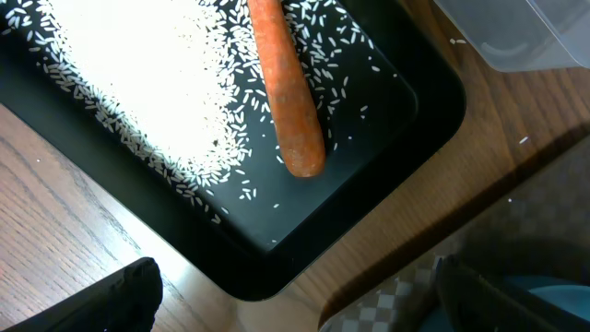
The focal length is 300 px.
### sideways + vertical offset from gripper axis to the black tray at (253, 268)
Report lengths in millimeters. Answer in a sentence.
To line the gripper up with the black tray at (253, 268) in its own frame, it should move 31 mm to the left and 90 mm down.

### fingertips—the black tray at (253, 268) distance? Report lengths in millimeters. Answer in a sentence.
Right now, the black tray at (253, 268) is 132 mm from the gripper tips.

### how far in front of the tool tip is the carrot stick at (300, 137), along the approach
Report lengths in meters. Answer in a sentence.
Along the gripper's pointing direction, the carrot stick at (300, 137) lies ahead of the fingertips by 0.100 m.

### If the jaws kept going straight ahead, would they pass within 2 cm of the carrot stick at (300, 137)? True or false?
True

